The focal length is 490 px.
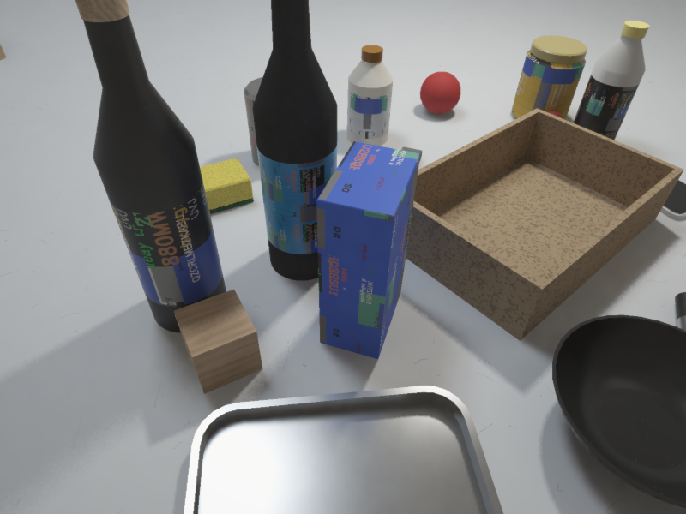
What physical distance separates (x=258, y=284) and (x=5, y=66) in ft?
2.601

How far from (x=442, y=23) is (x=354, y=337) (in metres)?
0.969

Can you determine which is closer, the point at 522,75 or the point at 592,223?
the point at 592,223

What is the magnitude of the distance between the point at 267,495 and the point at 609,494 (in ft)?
0.862

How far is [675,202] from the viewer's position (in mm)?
645

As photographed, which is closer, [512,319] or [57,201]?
[512,319]

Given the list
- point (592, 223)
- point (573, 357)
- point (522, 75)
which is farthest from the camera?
point (522, 75)

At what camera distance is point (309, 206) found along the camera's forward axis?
18.63 inches

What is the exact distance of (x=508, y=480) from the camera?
0.387 metres

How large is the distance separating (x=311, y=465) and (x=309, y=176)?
24.6cm

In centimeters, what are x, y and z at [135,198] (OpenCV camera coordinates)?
(-15.7, -4.5, 37.3)

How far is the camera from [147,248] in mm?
410

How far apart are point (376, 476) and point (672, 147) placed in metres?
0.704

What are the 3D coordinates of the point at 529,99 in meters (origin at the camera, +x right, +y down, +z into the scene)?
(0.295, -0.249, 0.778)

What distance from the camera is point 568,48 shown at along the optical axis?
0.735 meters

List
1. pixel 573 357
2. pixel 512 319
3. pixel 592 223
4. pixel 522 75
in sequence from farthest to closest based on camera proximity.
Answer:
pixel 522 75, pixel 592 223, pixel 512 319, pixel 573 357

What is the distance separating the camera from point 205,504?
0.367m

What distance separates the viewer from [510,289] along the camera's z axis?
1.523 feet

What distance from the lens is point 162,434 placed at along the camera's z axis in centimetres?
40.9

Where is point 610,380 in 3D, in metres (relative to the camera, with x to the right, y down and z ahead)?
(0.244, 0.113, 0.449)

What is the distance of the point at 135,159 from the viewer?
35.6cm

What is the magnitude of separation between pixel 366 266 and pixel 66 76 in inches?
32.31
